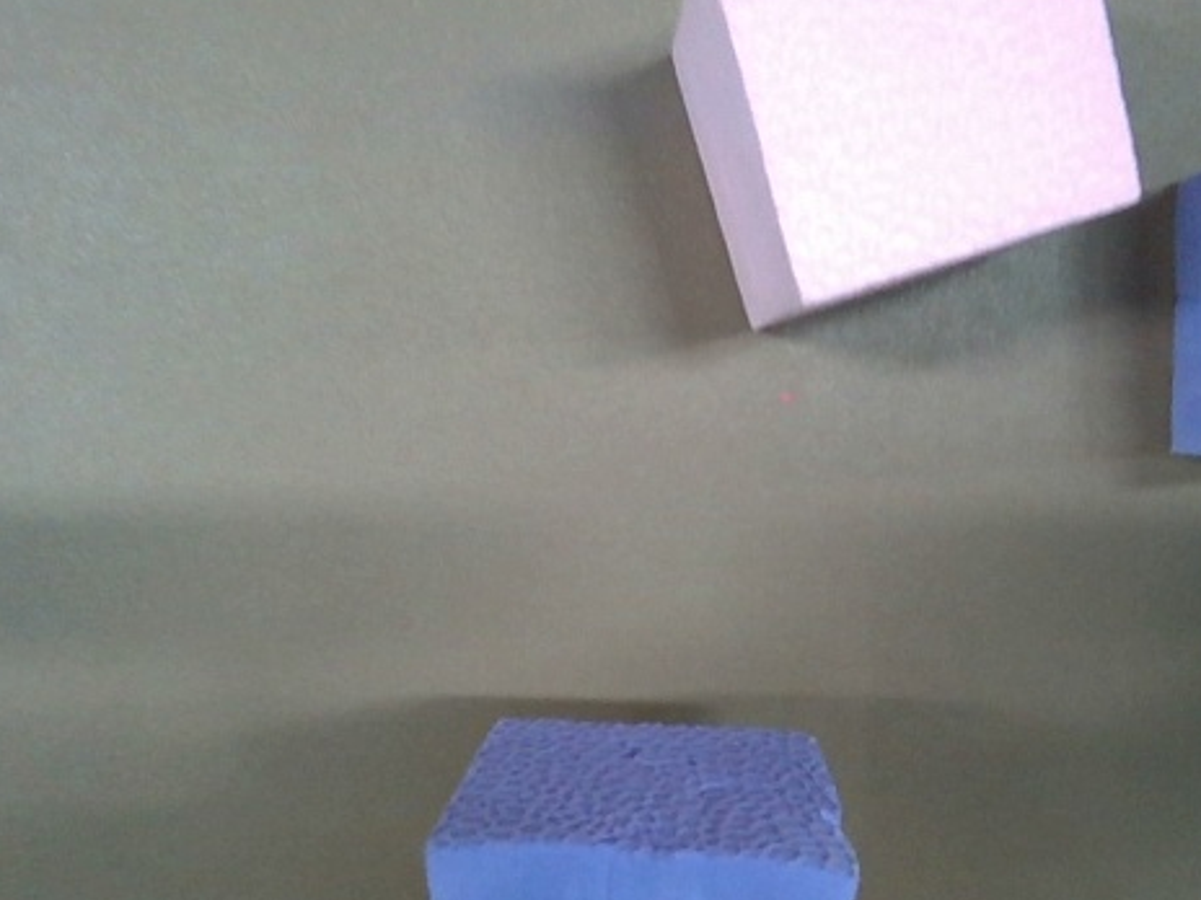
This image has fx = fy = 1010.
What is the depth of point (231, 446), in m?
0.21
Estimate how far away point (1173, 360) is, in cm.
23.1
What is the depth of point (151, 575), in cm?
21.9
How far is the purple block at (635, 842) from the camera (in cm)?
13.5
